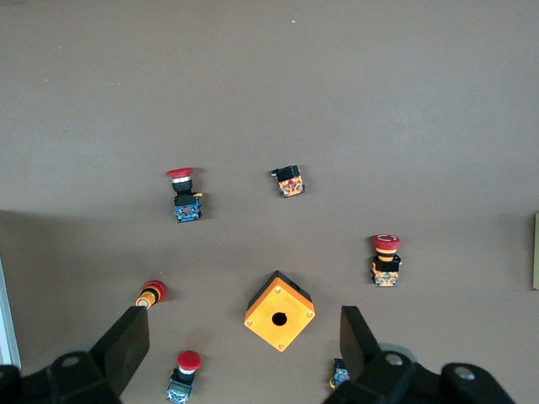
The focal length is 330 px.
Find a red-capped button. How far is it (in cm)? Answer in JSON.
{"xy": [384, 241], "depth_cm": 48.1}
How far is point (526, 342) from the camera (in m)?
0.529
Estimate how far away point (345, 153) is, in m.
0.489
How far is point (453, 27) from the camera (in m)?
0.459
